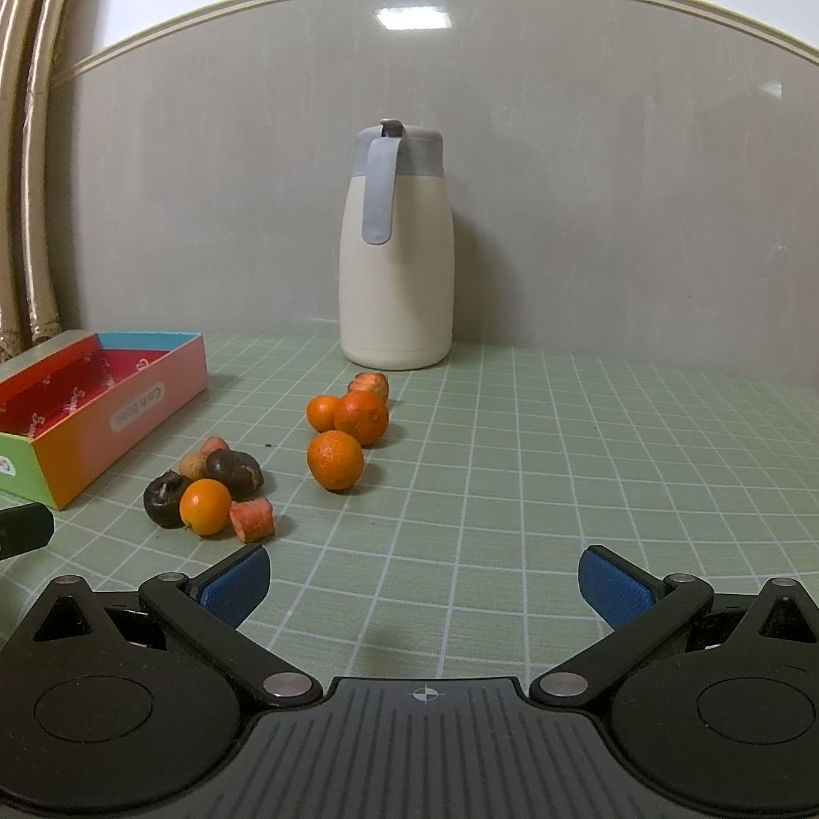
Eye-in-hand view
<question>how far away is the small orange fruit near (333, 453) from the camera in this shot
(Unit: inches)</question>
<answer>11.4 in.</answer>
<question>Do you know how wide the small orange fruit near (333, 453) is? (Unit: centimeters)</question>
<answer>3.5 cm.</answer>
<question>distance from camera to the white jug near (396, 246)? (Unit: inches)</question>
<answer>17.3 in.</answer>
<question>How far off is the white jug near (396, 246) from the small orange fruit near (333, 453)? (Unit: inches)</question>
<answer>9.8 in.</answer>
